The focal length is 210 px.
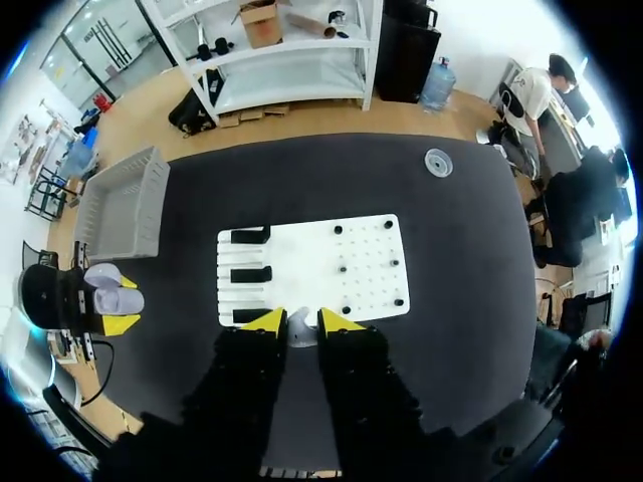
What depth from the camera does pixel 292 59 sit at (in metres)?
1.33

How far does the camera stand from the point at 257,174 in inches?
14.74

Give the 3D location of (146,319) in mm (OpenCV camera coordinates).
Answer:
(-330, 174, 311)

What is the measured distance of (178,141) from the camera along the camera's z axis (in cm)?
143.4

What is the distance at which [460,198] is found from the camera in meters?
0.33

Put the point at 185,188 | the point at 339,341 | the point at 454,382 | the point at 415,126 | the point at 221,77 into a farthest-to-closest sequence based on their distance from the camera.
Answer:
the point at 221,77 > the point at 415,126 > the point at 185,188 > the point at 454,382 > the point at 339,341

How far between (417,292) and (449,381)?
191mm

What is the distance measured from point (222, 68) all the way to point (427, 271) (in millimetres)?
2074

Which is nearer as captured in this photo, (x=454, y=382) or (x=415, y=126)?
(x=454, y=382)

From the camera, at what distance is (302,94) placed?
122.6 cm

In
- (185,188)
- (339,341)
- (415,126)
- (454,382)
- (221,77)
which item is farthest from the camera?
(221,77)

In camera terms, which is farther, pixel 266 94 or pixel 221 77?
pixel 221 77

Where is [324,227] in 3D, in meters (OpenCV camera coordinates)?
(0.023, -0.011, 0.329)

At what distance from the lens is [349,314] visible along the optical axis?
0.956 ft

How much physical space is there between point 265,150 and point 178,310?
34.8cm

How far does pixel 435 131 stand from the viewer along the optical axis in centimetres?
123.7

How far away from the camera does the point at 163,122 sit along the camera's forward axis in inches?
61.73

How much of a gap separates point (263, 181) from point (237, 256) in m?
0.14

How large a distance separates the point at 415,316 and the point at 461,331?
10.6cm

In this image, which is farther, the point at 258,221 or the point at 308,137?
the point at 308,137

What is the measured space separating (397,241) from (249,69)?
6.298 feet

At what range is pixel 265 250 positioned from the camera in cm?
32.6

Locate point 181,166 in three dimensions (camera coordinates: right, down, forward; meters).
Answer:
(-0.290, -0.155, 0.403)
